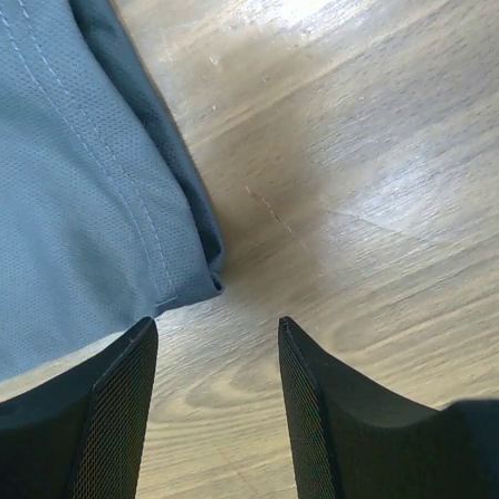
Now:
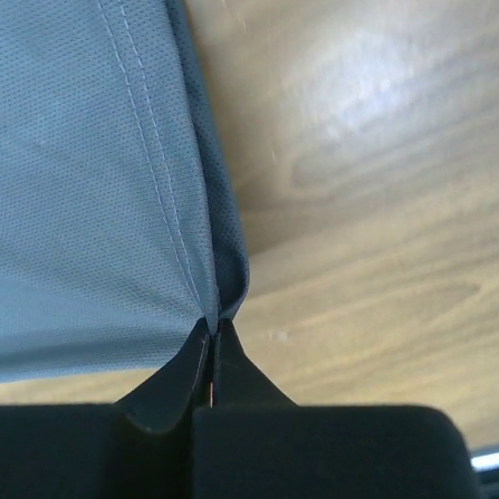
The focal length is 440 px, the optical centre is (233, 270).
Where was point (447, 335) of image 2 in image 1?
hidden
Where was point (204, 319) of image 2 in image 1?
on the gripper
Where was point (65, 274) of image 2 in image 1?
hidden
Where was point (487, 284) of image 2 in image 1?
out of view
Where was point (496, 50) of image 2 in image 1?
out of view
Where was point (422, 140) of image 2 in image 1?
[450, 312]
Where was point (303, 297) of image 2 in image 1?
hidden
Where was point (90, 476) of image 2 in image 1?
on the gripper
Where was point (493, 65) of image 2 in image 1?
out of view
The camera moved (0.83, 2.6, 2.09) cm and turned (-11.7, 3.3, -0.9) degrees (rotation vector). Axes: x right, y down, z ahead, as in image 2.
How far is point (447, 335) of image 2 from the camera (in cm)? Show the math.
Match in image 1: hidden, so can't triangulate
Depth by eye ≈ 19.2 cm
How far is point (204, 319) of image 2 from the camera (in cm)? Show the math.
Match in image 1: it moves with the camera, so can't triangulate
Depth by eye ≈ 14.9 cm
